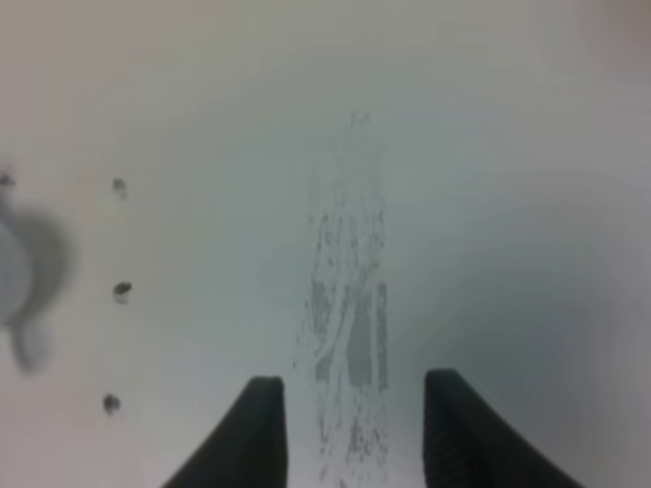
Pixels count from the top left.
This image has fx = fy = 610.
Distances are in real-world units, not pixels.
The distance of the point at (585, 344) from the point at (437, 50) is about 20.9 centimetres.
The point at (377, 469) appears at a camera distance of 34.5 centimetres.
The point at (377, 469) and the point at (587, 349) sit about 14.0 centimetres from each other.
